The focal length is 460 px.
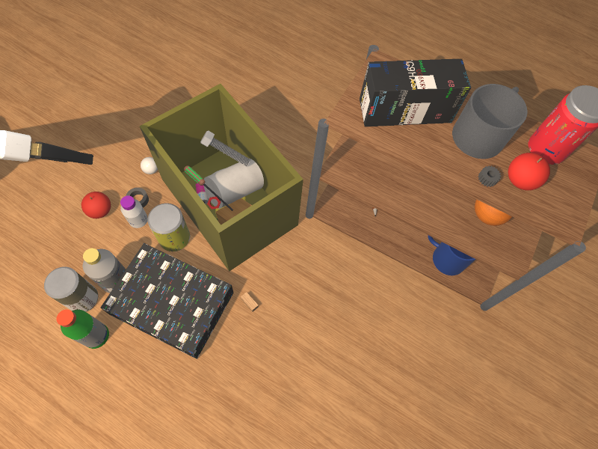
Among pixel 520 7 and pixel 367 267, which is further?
pixel 520 7

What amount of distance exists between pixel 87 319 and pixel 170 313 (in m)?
0.157

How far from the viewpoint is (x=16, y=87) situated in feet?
4.132

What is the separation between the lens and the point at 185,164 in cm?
114.9

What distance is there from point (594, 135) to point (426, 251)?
63.0 cm

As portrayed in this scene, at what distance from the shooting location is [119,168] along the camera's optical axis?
116.8 centimetres

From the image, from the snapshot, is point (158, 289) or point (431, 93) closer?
point (431, 93)

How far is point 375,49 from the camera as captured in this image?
2.912 feet

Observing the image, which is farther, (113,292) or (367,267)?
(367,267)

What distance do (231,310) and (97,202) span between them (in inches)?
15.59

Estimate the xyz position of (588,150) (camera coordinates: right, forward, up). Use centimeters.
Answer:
(50.8, 81.1, 12.9)

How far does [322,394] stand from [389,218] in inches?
17.52

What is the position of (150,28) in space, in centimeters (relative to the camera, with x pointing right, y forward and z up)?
(-44.0, 137.3, 58.0)

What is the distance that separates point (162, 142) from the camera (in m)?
1.030

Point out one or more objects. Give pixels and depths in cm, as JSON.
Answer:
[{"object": "gear", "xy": [492, 177], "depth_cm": 75.9}, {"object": "bolt", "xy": [223, 148], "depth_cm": 101.8}, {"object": "bottle", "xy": [102, 268], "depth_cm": 93.0}, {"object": "box", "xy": [413, 92], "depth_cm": 73.6}]

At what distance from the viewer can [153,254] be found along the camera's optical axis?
3.319ft

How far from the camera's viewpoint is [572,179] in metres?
0.784

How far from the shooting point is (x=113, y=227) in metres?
1.101
